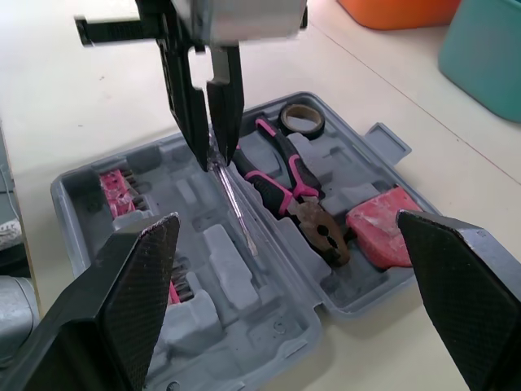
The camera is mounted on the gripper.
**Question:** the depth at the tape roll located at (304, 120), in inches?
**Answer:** 12.2 in

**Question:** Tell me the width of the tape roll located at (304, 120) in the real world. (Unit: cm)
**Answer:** 4.3 cm

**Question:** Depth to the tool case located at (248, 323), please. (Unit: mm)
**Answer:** 197 mm

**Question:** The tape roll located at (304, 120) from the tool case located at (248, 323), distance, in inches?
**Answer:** 7.8 in

